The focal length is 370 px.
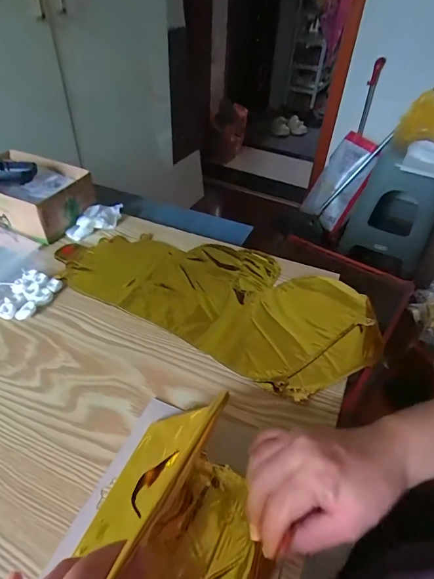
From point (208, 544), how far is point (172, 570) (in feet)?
0.105

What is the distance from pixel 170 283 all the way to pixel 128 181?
2.513 ft

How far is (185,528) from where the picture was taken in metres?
0.295

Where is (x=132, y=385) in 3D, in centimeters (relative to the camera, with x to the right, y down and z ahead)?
(-9.2, 10.5, 39.6)

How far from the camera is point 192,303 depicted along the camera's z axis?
48.7 cm

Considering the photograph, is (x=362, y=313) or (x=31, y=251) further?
(x=31, y=251)

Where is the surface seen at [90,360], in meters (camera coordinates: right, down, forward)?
(-0.145, 0.082, 0.419)

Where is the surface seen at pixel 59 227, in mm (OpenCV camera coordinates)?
(-253, -99, 594)

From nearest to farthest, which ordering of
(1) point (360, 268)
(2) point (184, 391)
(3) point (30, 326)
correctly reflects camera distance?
1. (2) point (184, 391)
2. (3) point (30, 326)
3. (1) point (360, 268)

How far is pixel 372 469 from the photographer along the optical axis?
0.254 m

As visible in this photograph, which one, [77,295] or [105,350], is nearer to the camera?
[105,350]

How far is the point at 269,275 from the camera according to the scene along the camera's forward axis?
551 mm

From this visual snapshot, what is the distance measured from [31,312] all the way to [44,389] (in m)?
0.121

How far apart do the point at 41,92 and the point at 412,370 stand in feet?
3.570

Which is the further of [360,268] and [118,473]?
[360,268]

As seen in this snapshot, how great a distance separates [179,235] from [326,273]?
0.794 feet

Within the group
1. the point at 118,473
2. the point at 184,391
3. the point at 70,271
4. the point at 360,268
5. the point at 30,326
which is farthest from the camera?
the point at 360,268

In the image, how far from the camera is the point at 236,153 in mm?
2570

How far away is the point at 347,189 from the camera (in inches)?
82.84

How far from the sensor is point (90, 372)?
0.405 meters

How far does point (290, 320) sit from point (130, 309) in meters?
0.208

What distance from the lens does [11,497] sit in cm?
30.9

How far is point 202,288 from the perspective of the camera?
0.514m
